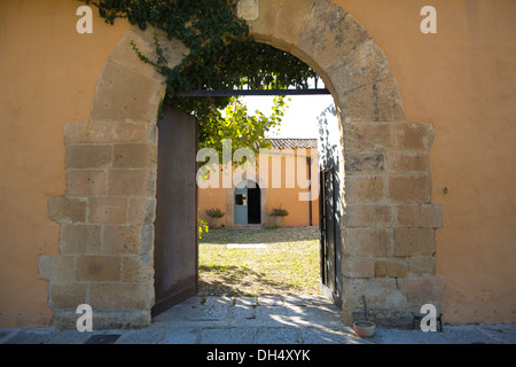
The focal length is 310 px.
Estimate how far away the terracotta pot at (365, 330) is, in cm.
256.0
